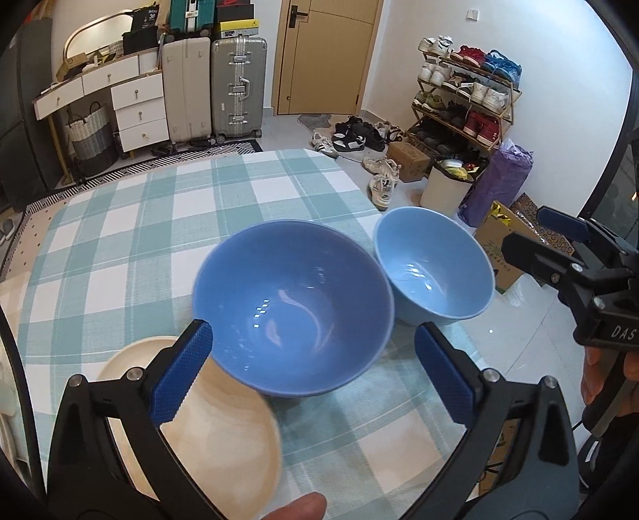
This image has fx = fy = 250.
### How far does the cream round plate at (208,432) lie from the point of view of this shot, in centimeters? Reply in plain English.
Approximately 19.4 cm.

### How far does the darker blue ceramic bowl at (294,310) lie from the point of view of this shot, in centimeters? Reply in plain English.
Approximately 28.4 cm.

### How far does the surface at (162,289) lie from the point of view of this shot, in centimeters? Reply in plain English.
Approximately 31.5 cm.

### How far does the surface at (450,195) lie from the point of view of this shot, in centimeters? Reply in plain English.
Approximately 134.6 cm.

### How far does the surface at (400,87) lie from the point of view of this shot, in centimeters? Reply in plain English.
Approximately 209.2 cm.

